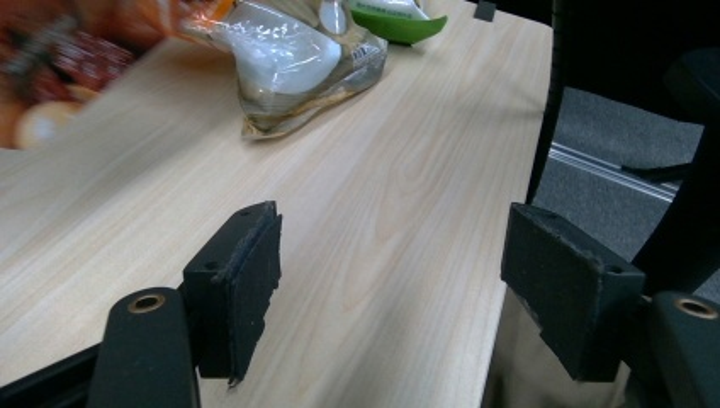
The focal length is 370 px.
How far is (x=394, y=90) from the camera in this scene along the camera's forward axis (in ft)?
0.952

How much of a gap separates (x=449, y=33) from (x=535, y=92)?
110 millimetres

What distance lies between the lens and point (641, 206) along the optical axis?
113.7 centimetres

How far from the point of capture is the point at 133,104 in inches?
9.76

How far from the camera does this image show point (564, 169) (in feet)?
3.959

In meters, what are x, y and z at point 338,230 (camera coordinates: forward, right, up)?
(0.202, -0.012, -0.014)

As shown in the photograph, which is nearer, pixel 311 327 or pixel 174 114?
pixel 311 327

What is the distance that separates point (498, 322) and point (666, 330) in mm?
123

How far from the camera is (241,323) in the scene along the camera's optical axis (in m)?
0.074

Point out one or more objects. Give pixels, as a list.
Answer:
- clear bag (292,58)

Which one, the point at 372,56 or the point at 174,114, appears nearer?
the point at 174,114

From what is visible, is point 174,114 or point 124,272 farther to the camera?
point 174,114

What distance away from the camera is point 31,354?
0.484 ft

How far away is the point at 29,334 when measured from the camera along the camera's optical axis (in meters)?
0.152

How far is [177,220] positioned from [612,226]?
121.3 cm

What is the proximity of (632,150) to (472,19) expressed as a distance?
125.1cm

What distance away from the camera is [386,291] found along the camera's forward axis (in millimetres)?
182

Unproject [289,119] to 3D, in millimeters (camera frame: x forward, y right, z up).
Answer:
(243, -47, 56)
